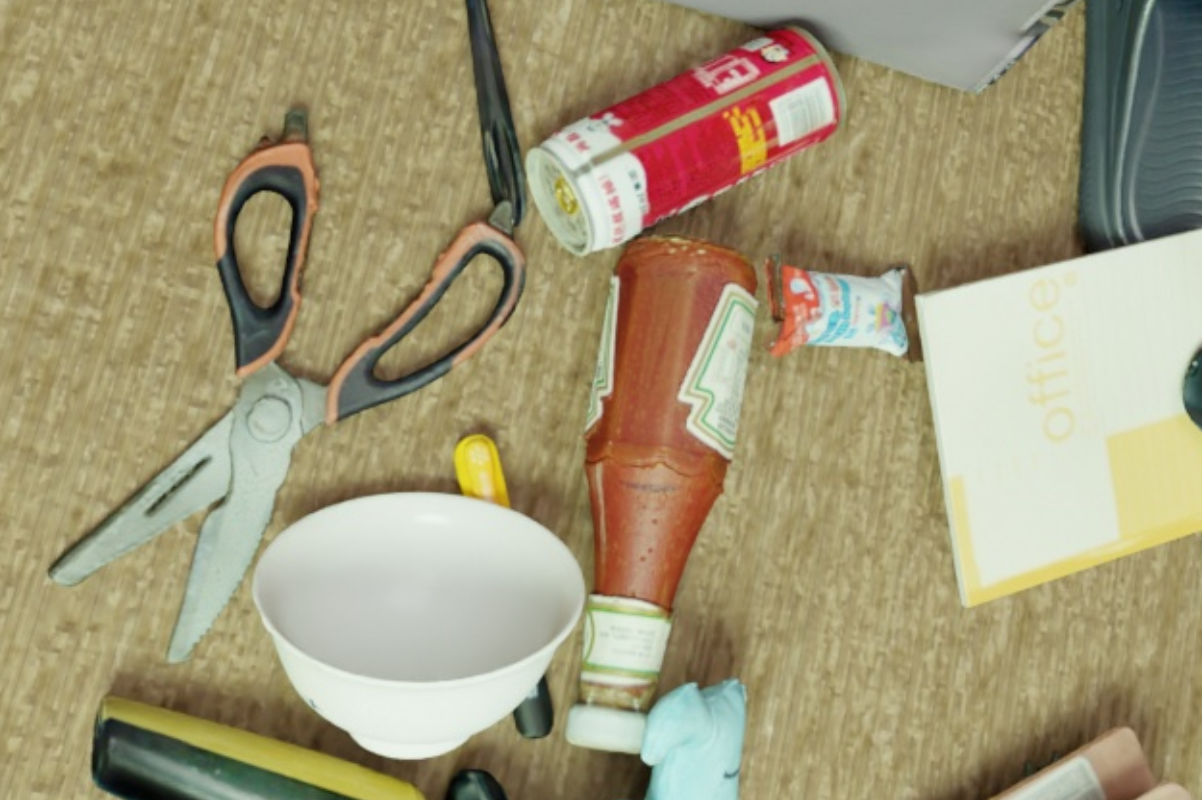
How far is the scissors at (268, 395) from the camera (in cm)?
68.9
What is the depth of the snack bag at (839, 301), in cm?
77.3
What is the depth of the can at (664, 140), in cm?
75.3
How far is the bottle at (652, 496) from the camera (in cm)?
71.6
